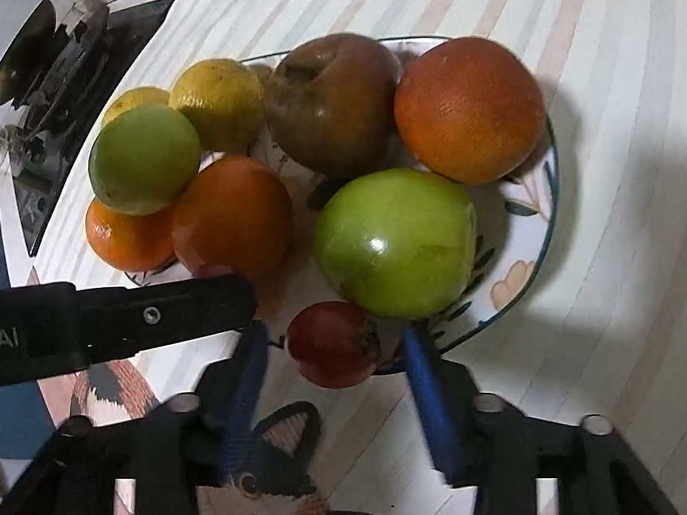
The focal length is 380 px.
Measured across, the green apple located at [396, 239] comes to 5 cm.
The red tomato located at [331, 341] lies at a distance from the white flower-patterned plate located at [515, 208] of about 8 cm.
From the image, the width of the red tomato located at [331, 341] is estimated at 3 cm.
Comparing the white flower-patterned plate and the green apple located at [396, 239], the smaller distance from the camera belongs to the green apple.
